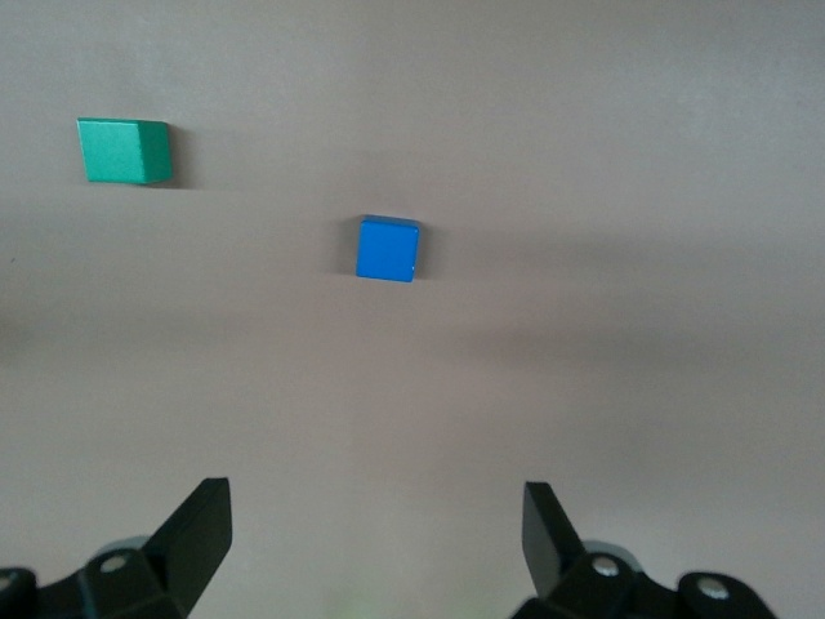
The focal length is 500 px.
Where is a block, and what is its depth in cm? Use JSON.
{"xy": [124, 151], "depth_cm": 39.6}
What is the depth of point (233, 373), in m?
0.52
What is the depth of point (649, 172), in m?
0.46
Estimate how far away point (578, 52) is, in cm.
42.5
